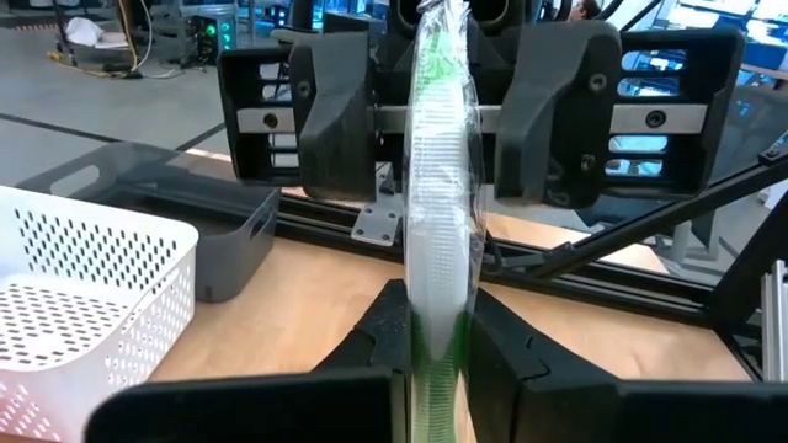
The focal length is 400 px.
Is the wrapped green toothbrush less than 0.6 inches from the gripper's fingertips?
No

